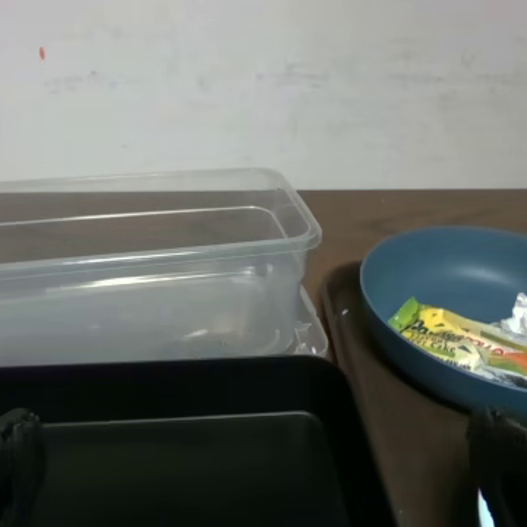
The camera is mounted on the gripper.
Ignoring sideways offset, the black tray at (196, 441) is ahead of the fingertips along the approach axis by 139 mm.
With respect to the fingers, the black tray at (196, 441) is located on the left.
